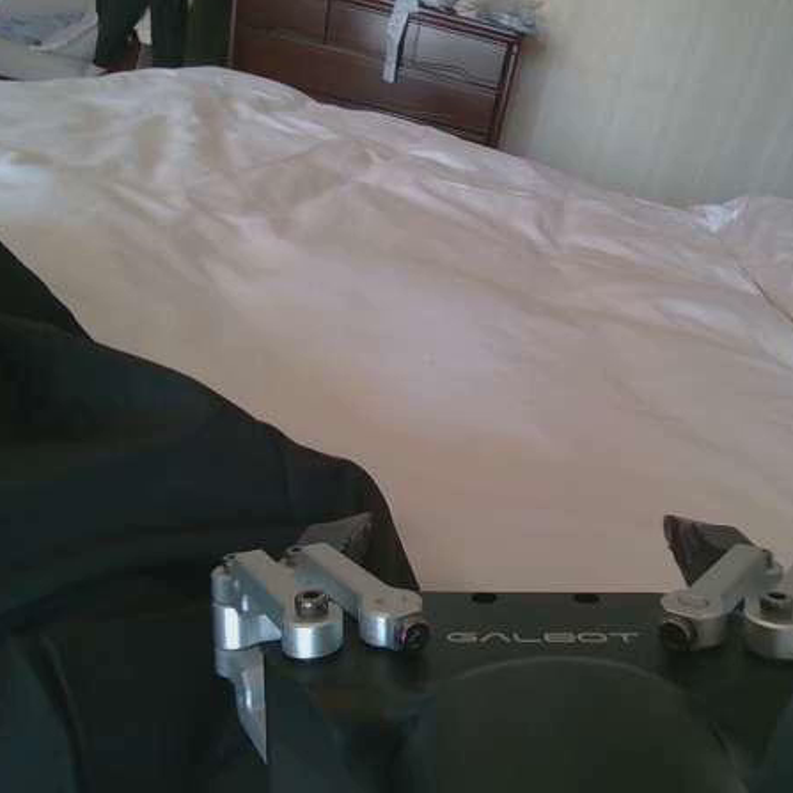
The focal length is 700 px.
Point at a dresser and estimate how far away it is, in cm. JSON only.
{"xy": [309, 34], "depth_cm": 275.2}
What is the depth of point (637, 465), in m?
0.40
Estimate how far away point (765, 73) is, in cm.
311.2
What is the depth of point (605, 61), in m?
3.15
